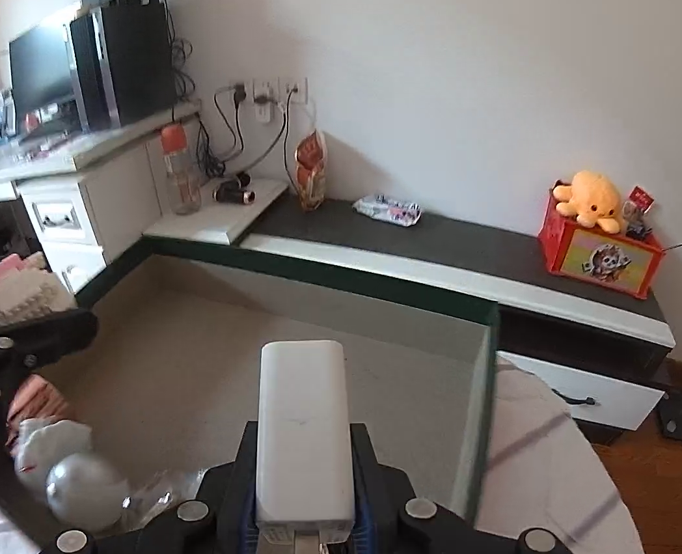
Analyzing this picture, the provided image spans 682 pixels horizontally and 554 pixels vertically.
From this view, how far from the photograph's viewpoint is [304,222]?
1121 mm

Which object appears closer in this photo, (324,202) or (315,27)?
(315,27)

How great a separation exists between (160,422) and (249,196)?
97.2 cm

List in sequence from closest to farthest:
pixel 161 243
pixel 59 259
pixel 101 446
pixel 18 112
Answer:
pixel 101 446
pixel 161 243
pixel 59 259
pixel 18 112

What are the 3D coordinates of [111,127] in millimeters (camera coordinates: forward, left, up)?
(936, 620, 444)

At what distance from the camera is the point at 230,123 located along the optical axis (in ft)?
3.94

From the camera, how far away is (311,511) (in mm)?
73

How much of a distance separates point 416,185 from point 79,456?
1.14 meters

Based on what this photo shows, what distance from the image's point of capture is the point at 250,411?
236 mm

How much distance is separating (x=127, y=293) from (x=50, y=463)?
0.561 ft

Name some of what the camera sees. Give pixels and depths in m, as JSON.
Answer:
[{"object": "desk", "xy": [75, 176], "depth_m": 0.803}, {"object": "white power bank", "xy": [303, 429], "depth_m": 0.088}, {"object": "round table", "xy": [558, 448], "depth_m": 0.212}]

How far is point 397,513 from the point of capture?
0.07 metres

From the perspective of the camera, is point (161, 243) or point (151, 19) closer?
point (161, 243)

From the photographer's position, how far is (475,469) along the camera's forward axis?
159 millimetres

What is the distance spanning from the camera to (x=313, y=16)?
969mm

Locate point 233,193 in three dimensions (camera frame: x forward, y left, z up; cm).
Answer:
(113.5, 30.8, 25.2)

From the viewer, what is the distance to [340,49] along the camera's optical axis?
1010 mm

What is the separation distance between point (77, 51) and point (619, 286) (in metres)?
1.59
